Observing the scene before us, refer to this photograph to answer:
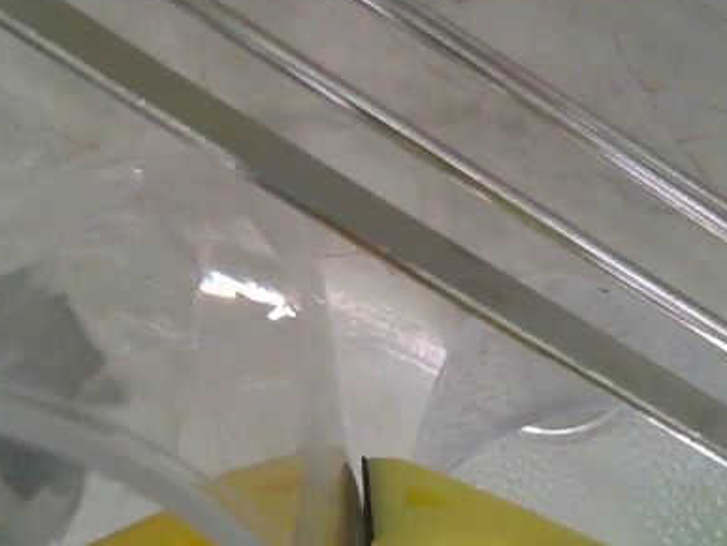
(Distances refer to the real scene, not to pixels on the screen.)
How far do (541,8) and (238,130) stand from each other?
0.078 m

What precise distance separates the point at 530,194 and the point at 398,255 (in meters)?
0.036

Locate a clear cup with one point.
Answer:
(117, 309)

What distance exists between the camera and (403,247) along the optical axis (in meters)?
0.191

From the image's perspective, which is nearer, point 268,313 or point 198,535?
point 198,535

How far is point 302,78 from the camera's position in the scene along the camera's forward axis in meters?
0.177

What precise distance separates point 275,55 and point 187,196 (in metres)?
0.044

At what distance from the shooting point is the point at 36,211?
0.197 m

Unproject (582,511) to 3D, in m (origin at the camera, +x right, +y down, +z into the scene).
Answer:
(0.062, 0.067, 0.216)

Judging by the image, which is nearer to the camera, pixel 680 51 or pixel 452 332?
pixel 680 51

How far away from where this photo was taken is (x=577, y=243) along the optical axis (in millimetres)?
187

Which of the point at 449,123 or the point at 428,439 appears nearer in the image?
the point at 449,123

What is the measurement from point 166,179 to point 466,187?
77 millimetres

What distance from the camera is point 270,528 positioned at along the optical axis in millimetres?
74

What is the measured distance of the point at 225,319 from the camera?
0.669 ft

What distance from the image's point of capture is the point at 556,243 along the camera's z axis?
18.7 cm

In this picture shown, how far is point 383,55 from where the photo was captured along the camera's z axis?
173mm

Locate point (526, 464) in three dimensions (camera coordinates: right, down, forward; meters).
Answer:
(0.045, 0.052, 0.210)
